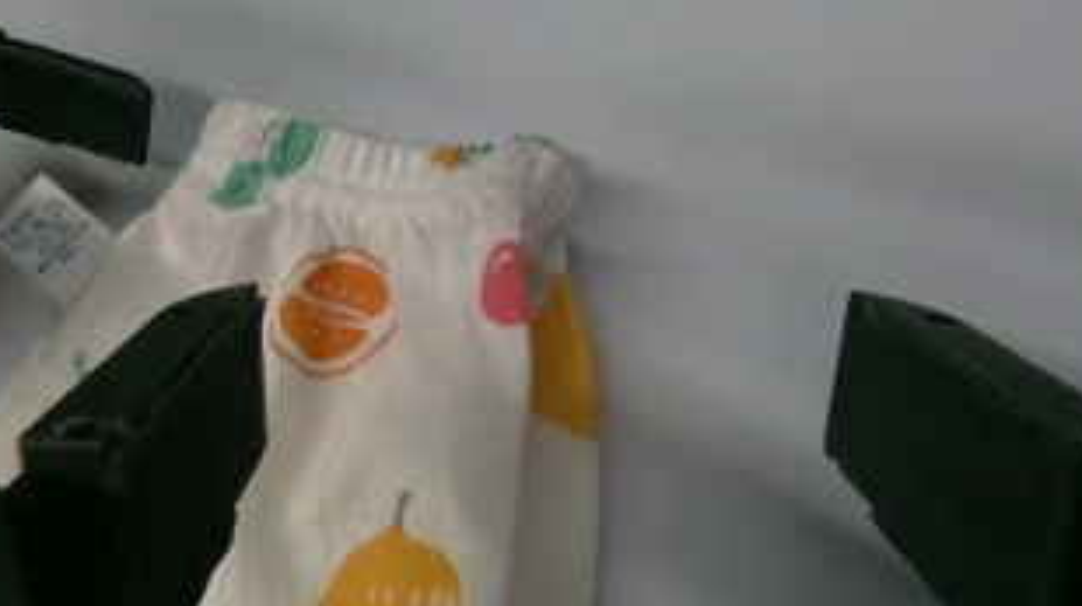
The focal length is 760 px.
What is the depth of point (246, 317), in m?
0.091
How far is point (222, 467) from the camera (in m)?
0.082
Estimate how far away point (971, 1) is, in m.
0.153
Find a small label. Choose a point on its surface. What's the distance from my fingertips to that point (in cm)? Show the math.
Where the fingertips would meet: pixel (531, 317), depth ≈ 11.2 cm
Small label: pixel (47, 232), depth ≈ 19.0 cm
Ahead = object depth - fingertip depth = 19.0 - 11.2 = 7.8 cm
Right of the fingertips ≈ -11.5 cm
Down from the fingertips ≈ -1.7 cm
Straight-line distance = sqrt(ahead^2 + right^2 + down^2) = sqrt(7.8^2 + (-11.5)^2 + (-1.7)^2) = 14.0 cm
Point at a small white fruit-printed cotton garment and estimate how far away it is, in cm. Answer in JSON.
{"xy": [404, 579], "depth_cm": 12.5}
